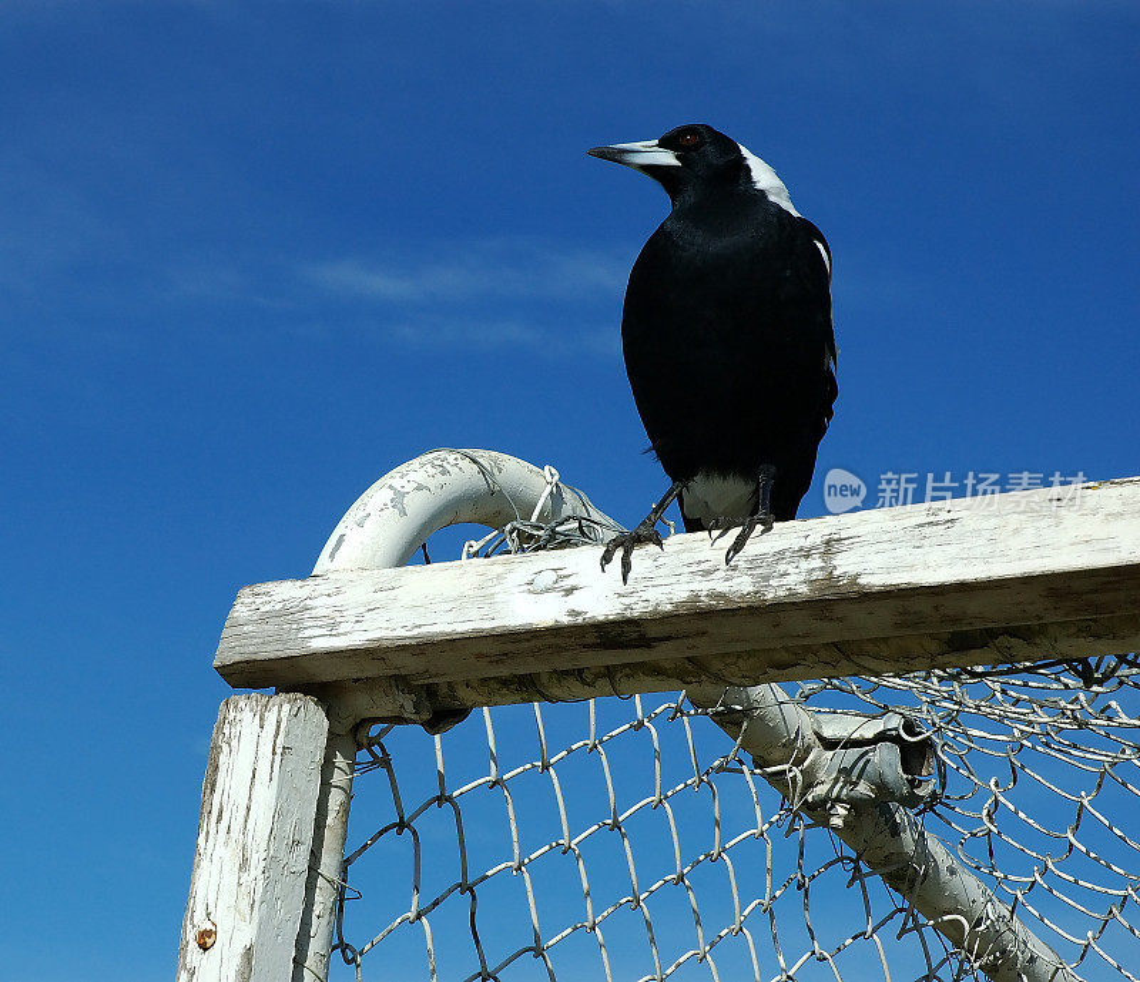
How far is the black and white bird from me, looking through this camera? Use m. About 1.34 meters.
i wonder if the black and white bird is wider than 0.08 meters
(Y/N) Y.
